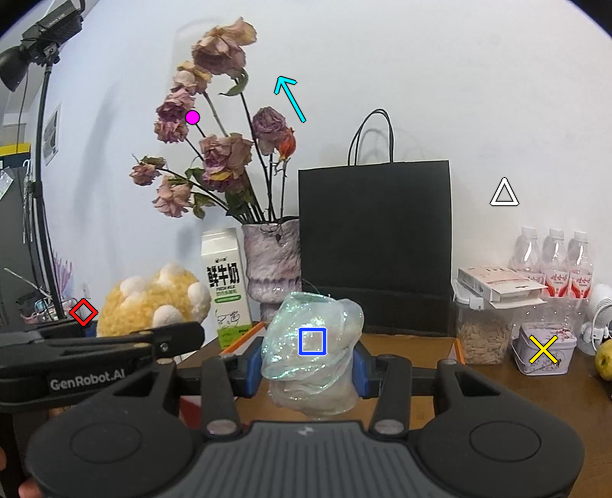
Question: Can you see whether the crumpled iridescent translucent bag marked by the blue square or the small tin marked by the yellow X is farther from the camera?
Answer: the small tin

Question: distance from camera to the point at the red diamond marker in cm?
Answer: Maybe 129.9 cm.

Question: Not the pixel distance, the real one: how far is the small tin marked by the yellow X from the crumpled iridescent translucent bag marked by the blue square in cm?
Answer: Just about 42.9 cm.

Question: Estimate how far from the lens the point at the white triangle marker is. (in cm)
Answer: Its depth is about 40.9 cm.

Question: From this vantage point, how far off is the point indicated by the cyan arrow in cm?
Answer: Depth: 51.7 cm.

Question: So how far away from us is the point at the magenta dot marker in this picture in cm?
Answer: Looks like 37.6 cm.

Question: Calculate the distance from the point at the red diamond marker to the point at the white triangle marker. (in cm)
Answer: Roughly 194.1 cm in a straight line.

